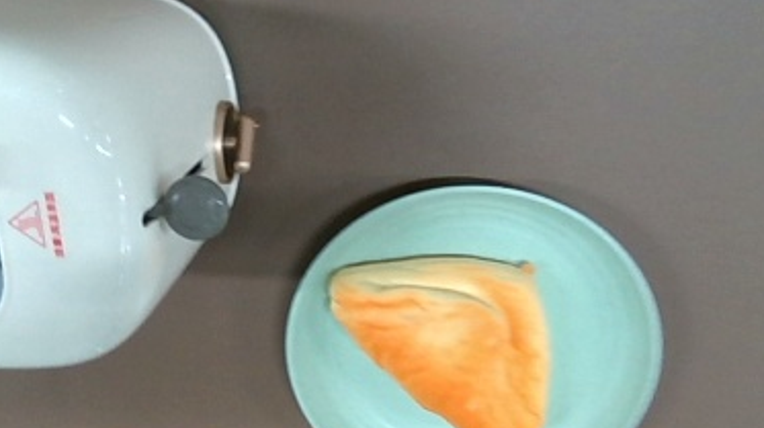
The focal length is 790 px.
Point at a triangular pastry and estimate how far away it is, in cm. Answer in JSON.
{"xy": [453, 326], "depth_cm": 40.0}
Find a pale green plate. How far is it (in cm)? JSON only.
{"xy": [605, 322], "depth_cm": 42.9}
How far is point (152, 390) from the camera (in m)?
0.493
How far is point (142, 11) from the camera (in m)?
0.355
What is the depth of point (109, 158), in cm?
27.0
